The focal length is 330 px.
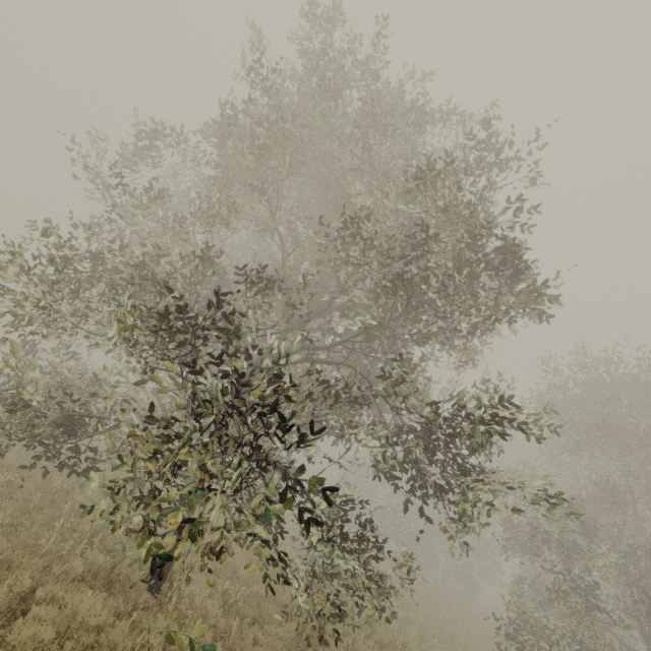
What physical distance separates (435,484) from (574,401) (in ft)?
45.5

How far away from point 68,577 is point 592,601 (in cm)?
1416

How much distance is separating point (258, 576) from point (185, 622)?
577 cm

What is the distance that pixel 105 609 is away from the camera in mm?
5348

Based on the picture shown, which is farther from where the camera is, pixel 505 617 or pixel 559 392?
pixel 505 617

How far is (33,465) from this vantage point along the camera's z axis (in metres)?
7.53

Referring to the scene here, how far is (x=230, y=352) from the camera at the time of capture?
510 cm

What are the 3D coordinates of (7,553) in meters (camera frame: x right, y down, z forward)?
(-5.22, 3.75, 5.34)

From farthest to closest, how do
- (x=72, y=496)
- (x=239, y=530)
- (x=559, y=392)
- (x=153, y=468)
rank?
(x=559, y=392), (x=72, y=496), (x=153, y=468), (x=239, y=530)

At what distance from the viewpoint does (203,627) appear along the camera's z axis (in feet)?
10.4

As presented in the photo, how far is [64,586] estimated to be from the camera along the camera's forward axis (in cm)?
605

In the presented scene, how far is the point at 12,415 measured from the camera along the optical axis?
6387 millimetres

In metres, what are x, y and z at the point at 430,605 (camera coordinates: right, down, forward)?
(6.94, 18.47, 21.45)

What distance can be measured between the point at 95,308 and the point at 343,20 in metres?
9.76

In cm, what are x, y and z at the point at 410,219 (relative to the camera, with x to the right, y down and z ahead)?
(214, -268, 821)

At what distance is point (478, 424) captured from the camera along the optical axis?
4816 millimetres

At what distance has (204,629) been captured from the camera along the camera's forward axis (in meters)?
3.15

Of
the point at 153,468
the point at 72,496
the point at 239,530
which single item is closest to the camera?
the point at 239,530

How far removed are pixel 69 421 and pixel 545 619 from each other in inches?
696

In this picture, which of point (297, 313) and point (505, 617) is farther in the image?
point (505, 617)

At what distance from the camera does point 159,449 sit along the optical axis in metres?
3.95

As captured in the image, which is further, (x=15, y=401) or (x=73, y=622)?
(x=15, y=401)

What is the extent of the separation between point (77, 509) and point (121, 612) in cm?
365
